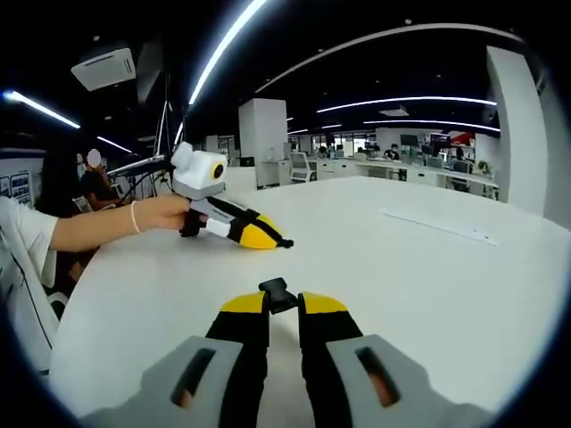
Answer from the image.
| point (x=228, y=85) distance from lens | 3518 millimeters |
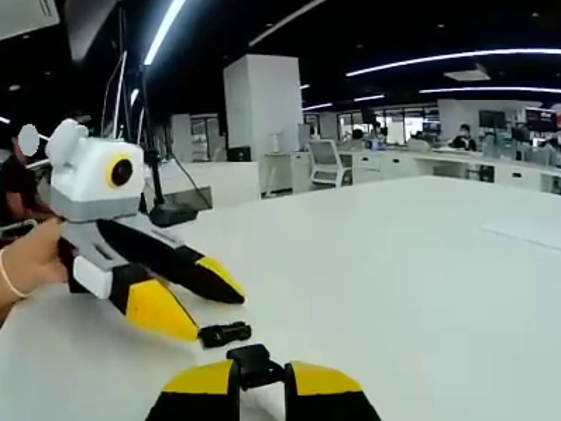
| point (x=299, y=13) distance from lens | 3361 millimeters |
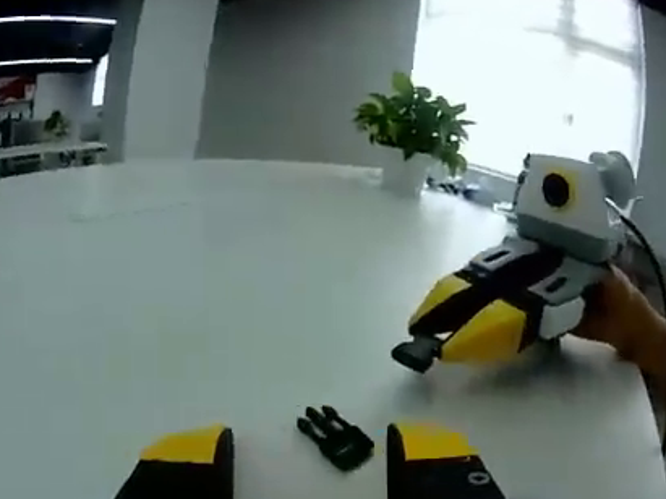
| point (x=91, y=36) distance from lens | 3641 millimeters |
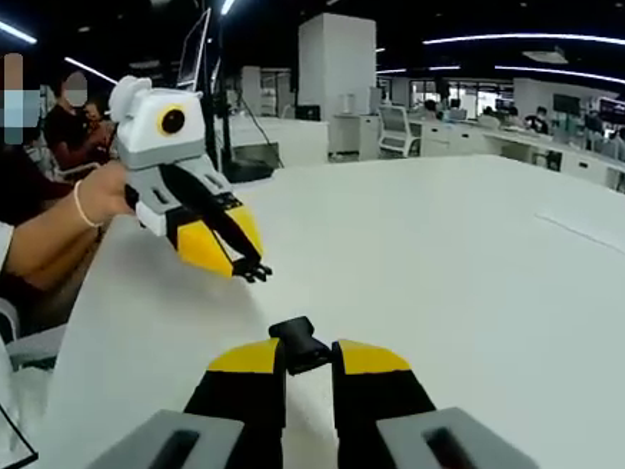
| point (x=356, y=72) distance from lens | 4438 millimeters |
